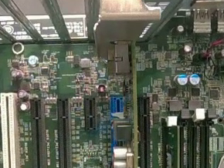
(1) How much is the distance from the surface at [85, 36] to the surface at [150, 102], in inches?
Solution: Best guess: 2.8 inches.
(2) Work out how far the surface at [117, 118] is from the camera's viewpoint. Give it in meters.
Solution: It's 0.234 meters away.
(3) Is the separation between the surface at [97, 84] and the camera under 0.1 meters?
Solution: no
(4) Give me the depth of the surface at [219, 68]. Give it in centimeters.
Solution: That's 23.9 centimeters.
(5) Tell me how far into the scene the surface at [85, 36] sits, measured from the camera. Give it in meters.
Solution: Somewhere near 0.230 meters.
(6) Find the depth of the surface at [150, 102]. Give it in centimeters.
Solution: I'd estimate 24.0 centimeters.
